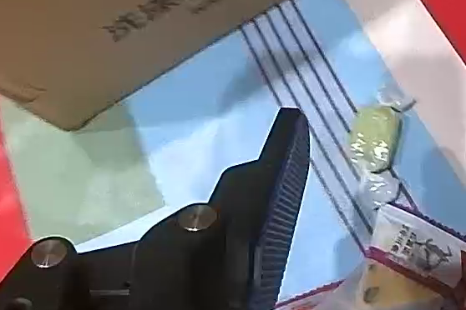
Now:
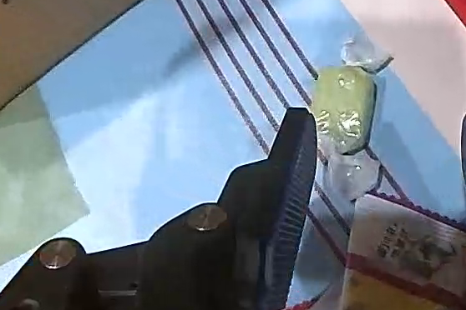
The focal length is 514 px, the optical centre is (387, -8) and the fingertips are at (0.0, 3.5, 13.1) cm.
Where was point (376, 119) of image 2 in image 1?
[400, 148]
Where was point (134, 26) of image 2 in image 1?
[211, 60]
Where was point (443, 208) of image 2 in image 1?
[444, 220]
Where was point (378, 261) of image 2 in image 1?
[392, 255]
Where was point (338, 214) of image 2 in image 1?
[364, 217]
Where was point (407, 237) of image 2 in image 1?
[415, 239]
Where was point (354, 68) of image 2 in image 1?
[386, 108]
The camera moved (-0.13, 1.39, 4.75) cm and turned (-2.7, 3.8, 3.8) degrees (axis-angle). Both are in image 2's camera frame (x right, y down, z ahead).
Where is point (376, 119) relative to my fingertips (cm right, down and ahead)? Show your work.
In image 1: (400, 148)
Lens distortion: small
With the camera's turn undone = (400, 148) rotated by (2.7, -3.8, -3.8) degrees = (375, 122)
Parallax in y = 122 − 119 = 3 px, too small to triangulate
Depth ≈ 16.0 cm
Right of the camera ≈ -0.3 cm
Down from the camera ≈ 4.1 cm
Offset = (right, down, depth) − fingertips = (-0.3, 4.1, 16.0) − (0.0, 3.5, 13.1) = (-0.3, 0.6, 2.9) cm
Would the fingertips close on that exact spot? no
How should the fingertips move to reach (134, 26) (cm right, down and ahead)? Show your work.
In image 1: (211, 60)
Lens distortion: too large to triangulate
Depth ≈ 16.7 cm
Right of the camera ≈ -9.0 cm
Down from the camera ≈ 1.2 cm
Offset = (right, down, depth) − fingertips = (-9.0, 1.2, 16.7) − (0.0, 3.5, 13.1) = (-9.0, -2.3, 3.6) cm
Would the fingertips close on that exact spot? no
